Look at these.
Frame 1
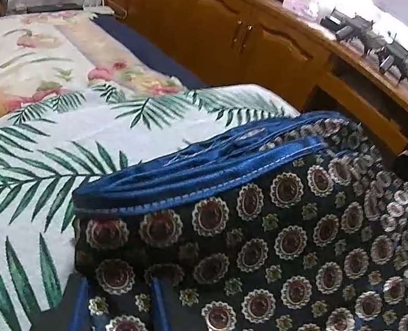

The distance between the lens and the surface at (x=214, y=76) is 152.5 centimeters.
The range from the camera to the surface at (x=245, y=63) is 138.1 centimeters.
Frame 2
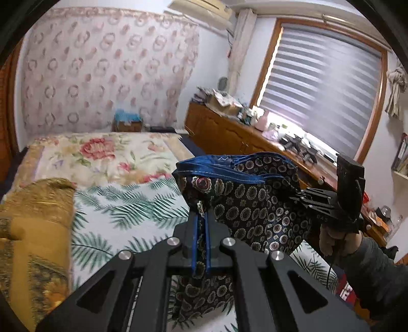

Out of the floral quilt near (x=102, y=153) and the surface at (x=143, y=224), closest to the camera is the surface at (x=143, y=224).
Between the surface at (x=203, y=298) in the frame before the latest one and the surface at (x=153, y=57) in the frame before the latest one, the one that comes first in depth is the surface at (x=203, y=298) in the frame before the latest one.
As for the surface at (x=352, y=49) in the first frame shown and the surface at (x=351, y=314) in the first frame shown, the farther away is the surface at (x=352, y=49) in the first frame shown.
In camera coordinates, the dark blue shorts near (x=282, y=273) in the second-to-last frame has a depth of 15.6 centimeters.
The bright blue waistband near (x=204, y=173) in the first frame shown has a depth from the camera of 14.0 centimeters.
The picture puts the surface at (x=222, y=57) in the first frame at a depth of 145.6 centimeters.
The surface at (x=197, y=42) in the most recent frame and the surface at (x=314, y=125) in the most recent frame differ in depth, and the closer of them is the surface at (x=314, y=125) in the most recent frame.
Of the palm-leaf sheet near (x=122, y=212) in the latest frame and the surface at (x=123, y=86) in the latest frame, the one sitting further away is the surface at (x=123, y=86) in the latest frame.
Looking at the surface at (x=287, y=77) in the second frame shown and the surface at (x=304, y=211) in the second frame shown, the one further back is the surface at (x=287, y=77) in the second frame shown.
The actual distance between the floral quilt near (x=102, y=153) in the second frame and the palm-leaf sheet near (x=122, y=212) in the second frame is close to 79.5 centimeters.
